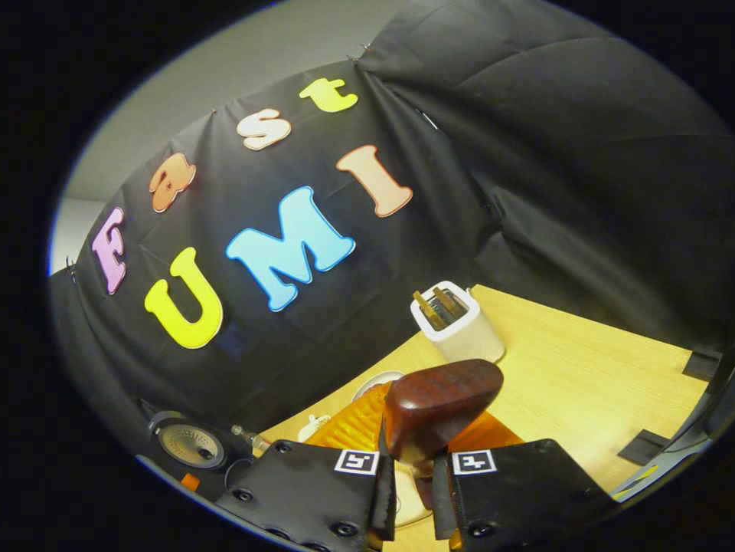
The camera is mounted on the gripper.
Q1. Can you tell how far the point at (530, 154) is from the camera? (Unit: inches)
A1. Around 21.2in.

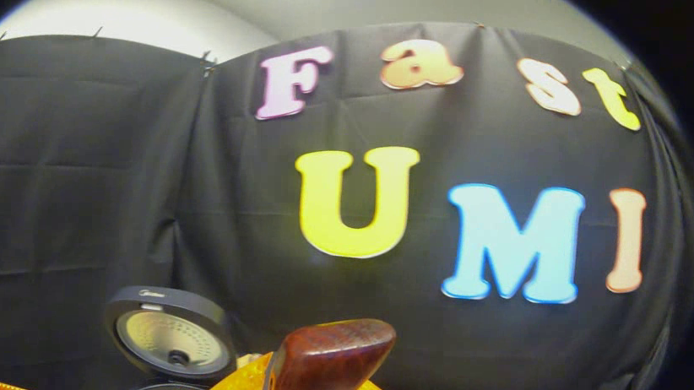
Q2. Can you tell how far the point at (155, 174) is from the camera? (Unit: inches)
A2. Around 33.6in.

